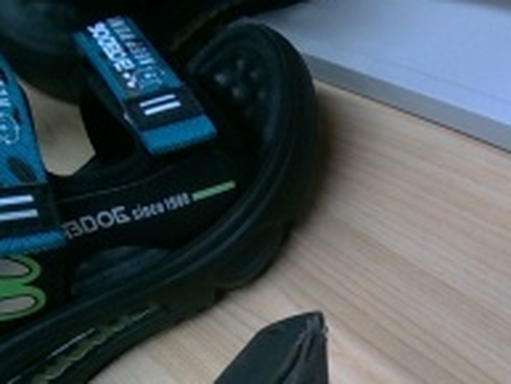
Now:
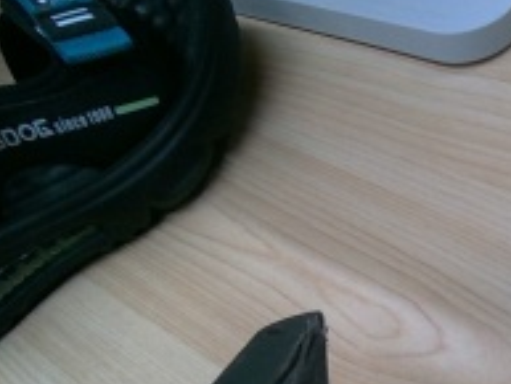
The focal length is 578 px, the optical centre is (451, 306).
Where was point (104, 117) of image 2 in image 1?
[181, 203]
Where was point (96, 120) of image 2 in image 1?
[173, 206]
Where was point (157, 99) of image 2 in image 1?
[233, 183]
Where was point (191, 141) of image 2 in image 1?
[264, 225]
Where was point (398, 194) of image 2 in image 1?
[471, 299]
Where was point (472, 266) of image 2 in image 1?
out of view
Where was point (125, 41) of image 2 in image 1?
[209, 130]
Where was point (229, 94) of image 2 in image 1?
[304, 176]
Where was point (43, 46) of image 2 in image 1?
[130, 133]
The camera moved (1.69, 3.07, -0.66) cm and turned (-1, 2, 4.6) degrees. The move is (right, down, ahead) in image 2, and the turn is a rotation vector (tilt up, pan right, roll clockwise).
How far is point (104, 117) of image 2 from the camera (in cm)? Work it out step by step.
Match in image 1: (181, 203)
Lens distortion: small
Without the rotation = (181, 203) rotated by (1, -2, -4.6) degrees = (147, 214)
Disparity in y = 214 − 117 = 97 px
Pixels from centre = 214 − 306 = -92 px
Depth = (focal length × move down − pixels from centre × move ahead) ÷ disparity = (578 × 3.07 − (-92) × (-0.66)) ÷ 97 = (1774.46 − 60.72) ÷ 97 = 1713.74 ÷ 97 = 17.7 cm
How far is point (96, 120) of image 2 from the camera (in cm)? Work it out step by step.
Match in image 1: (173, 206)
Lens distortion: small
Without the rotation = (173, 206) rotated by (1, -2, -4.6) degrees = (139, 218)
Disparity in y = 218 − 120 = 98 px
Pixels from centre = 218 − 306 = -88 px
Depth = (focal length × move down − pixels from centre × move ahead) ÷ disparity = (578 × 3.07 − (-88) × (-0.66)) ÷ 98 = (1774.46 − 58.08) ÷ 98 = 1716.38 ÷ 98 = 17.5 cm
